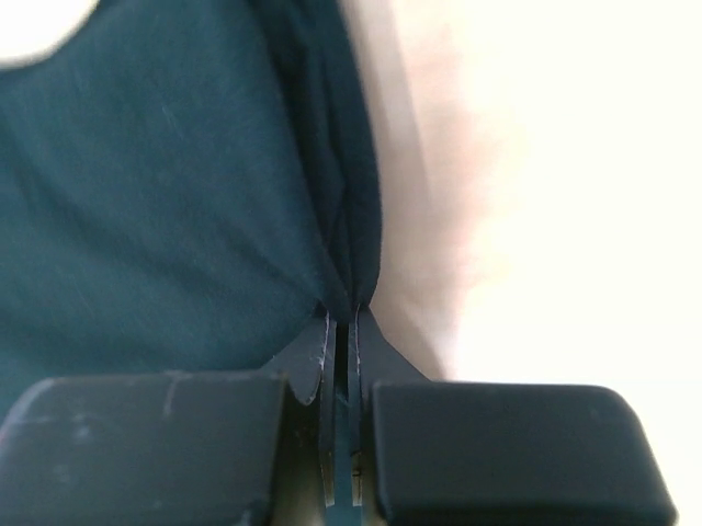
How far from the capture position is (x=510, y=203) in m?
0.13

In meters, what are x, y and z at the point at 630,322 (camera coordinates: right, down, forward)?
(0.088, 0.019, 0.134)

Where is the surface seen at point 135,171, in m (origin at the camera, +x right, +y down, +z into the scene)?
(-0.076, -0.032, 0.150)

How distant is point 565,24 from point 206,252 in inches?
5.10

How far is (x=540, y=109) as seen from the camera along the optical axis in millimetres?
122

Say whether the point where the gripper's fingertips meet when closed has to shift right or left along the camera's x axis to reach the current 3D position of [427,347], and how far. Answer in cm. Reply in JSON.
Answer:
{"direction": "right", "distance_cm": 3.1}

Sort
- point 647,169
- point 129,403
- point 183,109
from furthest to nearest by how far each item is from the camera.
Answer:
point 183,109 → point 647,169 → point 129,403

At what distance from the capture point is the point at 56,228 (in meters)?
0.17

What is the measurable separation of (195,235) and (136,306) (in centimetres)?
4.1

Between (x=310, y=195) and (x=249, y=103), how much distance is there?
1.32 inches

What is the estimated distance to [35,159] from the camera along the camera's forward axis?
6.27 inches

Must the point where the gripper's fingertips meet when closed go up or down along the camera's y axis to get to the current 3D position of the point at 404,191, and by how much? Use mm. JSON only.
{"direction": "up", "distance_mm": 42}

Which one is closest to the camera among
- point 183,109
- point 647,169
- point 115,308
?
point 647,169

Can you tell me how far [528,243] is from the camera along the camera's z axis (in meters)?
0.14

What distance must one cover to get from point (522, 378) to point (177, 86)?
155 millimetres

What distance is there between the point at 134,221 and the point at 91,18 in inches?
2.74

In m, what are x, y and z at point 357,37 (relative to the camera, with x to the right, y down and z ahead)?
(0.001, -0.070, 0.132)

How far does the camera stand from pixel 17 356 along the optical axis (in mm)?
186

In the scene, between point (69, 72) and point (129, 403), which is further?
point (69, 72)

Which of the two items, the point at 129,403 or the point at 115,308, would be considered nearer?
the point at 129,403

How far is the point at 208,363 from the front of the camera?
0.16 meters

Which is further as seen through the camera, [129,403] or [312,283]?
[312,283]

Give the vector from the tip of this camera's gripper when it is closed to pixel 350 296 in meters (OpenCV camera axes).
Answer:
(0.002, -0.007, -0.013)

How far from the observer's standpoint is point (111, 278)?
16.5cm

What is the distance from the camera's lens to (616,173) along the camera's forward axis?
121 millimetres

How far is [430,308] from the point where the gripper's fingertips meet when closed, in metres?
0.03

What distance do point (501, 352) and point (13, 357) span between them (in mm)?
205
